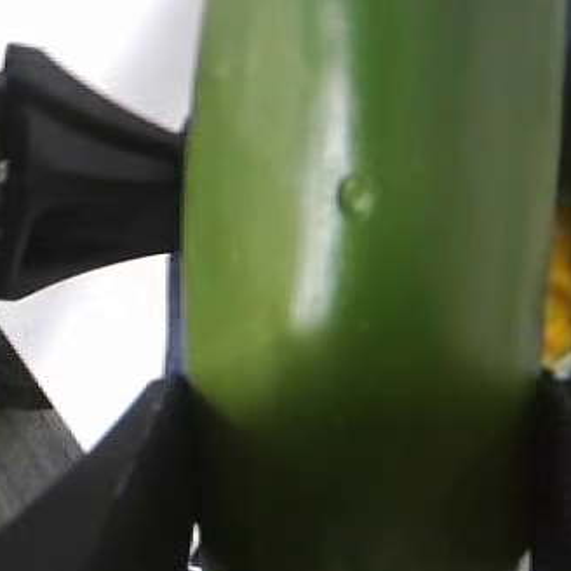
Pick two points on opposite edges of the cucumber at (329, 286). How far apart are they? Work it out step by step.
Real size ≈ 4.6 cm
Edge pixels: (184, 280), (543, 297)
Size in the image = √((543 − 184)² + (297 − 280)²) = 359 px
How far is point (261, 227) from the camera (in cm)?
9.8
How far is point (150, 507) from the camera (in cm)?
9.2
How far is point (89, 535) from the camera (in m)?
0.079
